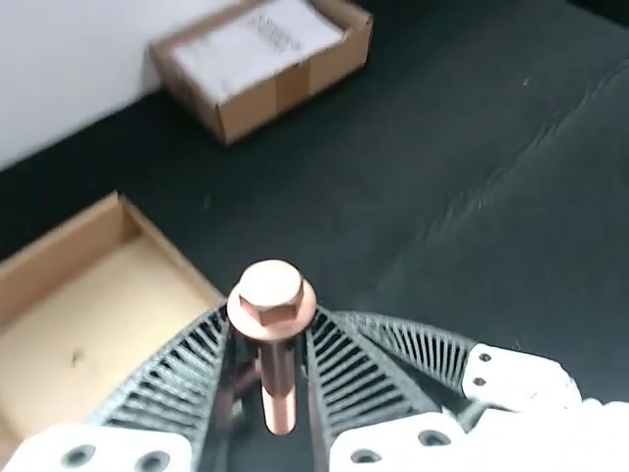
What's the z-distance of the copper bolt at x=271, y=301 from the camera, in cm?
10.7 cm
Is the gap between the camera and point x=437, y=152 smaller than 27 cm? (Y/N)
N
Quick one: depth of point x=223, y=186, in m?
0.382 m
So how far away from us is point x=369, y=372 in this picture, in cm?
9.1 cm
